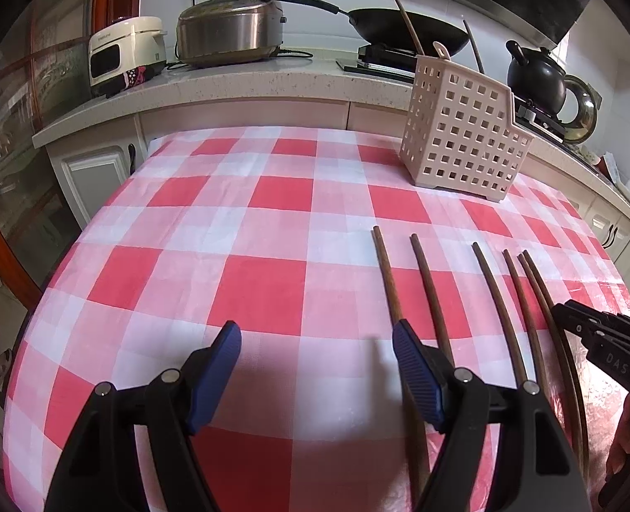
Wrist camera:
Of the spot at column 358, row 129 and the spot at column 497, row 313, the one with the larger depth is the spot at column 358, row 129.
The distance separating the spot at column 201, row 371 and the spot at column 484, row 162 is roughly 31.9 centimeters.
Looking at the spot at column 284, row 348 and the spot at column 201, row 371, the one further back is the spot at column 284, row 348.
In this photo, of the spot at column 484, row 162 and the spot at column 187, row 268, the more distant one is the spot at column 484, row 162.
The distance from the camera to the spot at column 388, row 270 is 17.5 centimeters.
Taking depth into account, the spot at column 497, row 313 and the spot at column 284, row 348 are 15.7 centimeters apart.
In the real scene, the spot at column 187, row 268 and the spot at column 388, row 270 are separated by 14.2 centimeters, point to point.
